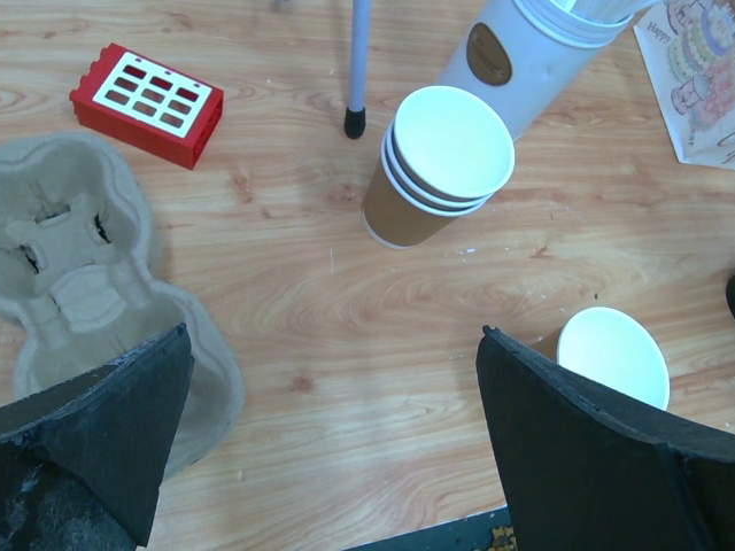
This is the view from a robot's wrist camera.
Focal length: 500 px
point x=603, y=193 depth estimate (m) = 0.54
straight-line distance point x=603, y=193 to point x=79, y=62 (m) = 0.52
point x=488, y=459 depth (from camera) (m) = 0.39
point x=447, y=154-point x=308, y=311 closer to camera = point x=447, y=154
